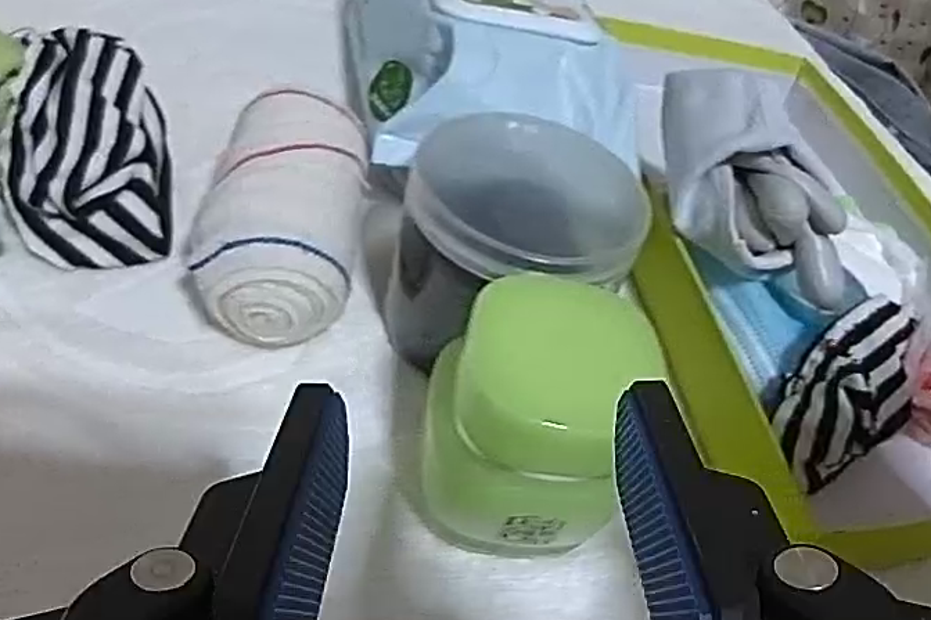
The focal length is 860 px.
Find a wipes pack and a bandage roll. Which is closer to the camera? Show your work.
Wipes pack: pixel (478, 35), depth ≈ 28.7 cm
Bandage roll: pixel (270, 235), depth ≈ 22.1 cm
Comparison: 22.1 < 28.7
Closer to the camera: bandage roll
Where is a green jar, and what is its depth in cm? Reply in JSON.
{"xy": [541, 422], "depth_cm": 17.5}
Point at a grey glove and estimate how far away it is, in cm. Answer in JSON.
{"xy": [741, 173], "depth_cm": 27.2}
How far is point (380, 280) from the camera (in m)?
0.28
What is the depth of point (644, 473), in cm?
10.2
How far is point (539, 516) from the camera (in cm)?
19.0
